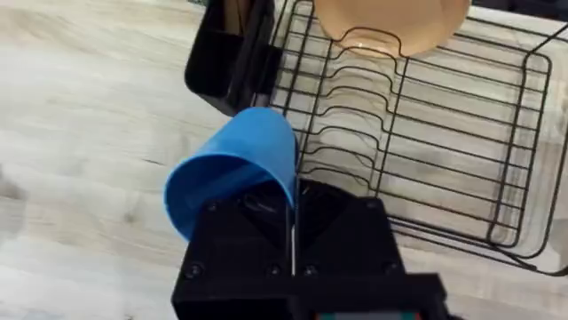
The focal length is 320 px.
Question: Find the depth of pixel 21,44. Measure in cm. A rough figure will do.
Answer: I'd estimate 48cm.

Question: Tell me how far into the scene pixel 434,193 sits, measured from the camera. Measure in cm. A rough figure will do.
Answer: That's 45cm.

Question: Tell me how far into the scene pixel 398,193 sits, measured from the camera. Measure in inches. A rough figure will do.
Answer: That's 18in.

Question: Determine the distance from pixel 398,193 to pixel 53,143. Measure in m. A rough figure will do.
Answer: Straight line: 0.49m.

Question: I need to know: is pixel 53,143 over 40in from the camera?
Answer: no

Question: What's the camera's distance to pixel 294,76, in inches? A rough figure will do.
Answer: Estimated at 18in.

